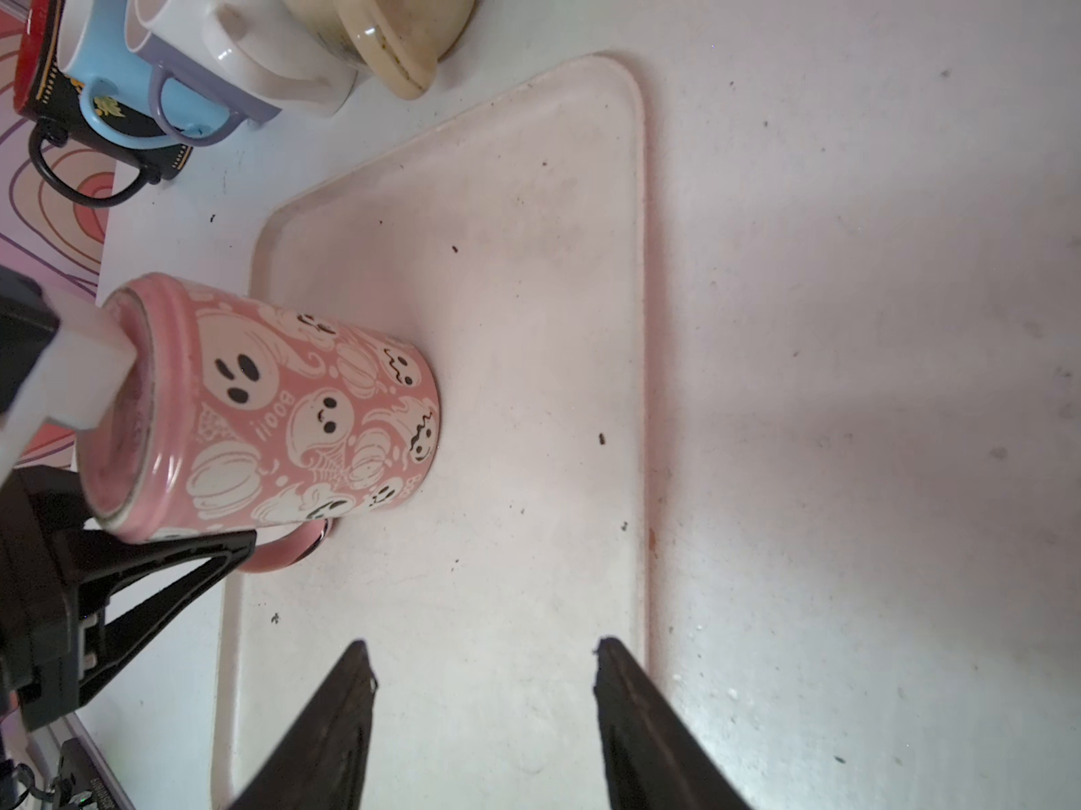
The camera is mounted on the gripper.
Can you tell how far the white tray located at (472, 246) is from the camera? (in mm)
Roughly 221 mm.
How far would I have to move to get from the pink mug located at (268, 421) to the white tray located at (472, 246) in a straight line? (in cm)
Roughly 12.2 cm.
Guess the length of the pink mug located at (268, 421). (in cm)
Roughly 12.0 cm.
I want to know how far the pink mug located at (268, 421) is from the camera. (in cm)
Roughly 15.5 cm.
